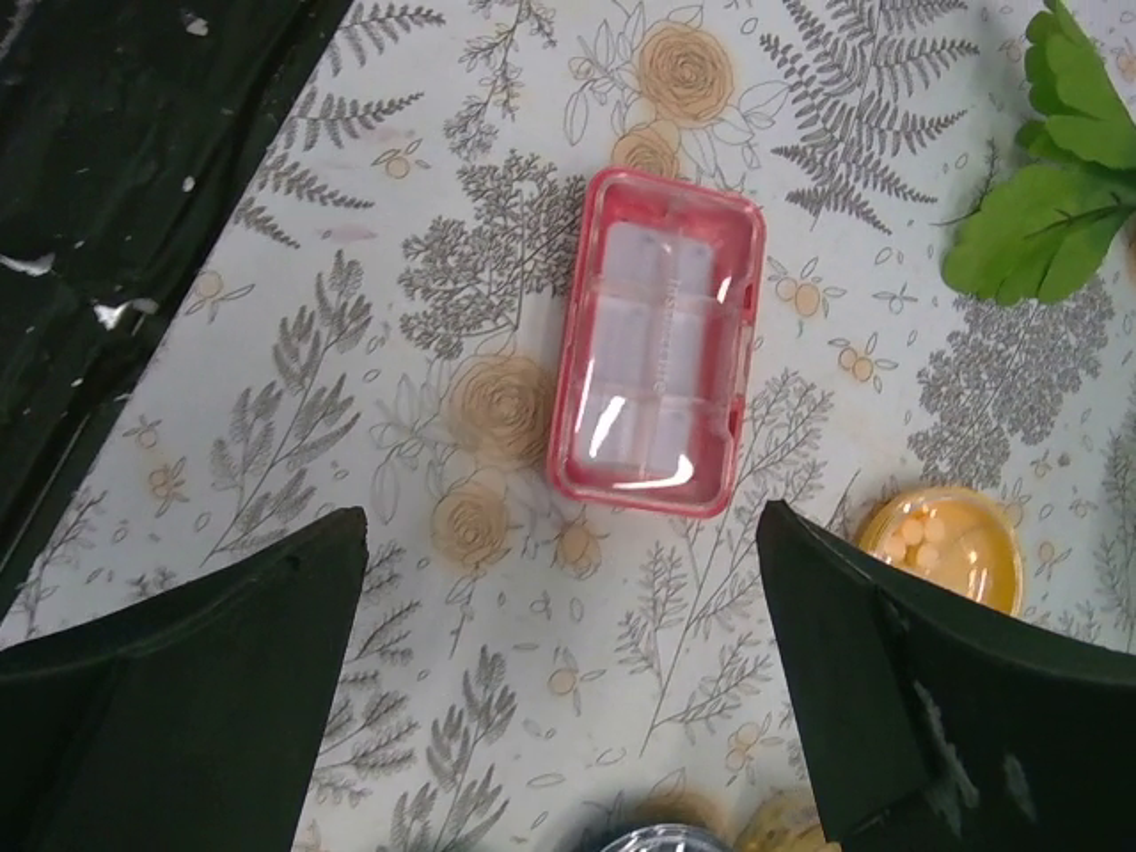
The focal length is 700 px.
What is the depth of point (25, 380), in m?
0.210
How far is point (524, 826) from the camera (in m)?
0.241
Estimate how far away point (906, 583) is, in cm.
10.1
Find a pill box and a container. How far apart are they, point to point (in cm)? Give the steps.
Pill box: at (661, 320), depth ≈ 25.4 cm
Container: at (948, 536), depth ≈ 27.5 cm
Gap across the image ≈ 14.3 cm
Depth gap = 27.5 − 25.4 = 2.1 cm
Distance = √(gap across the image² + depth gap²) = √(14.3² + 2.1²) = 14.5 cm
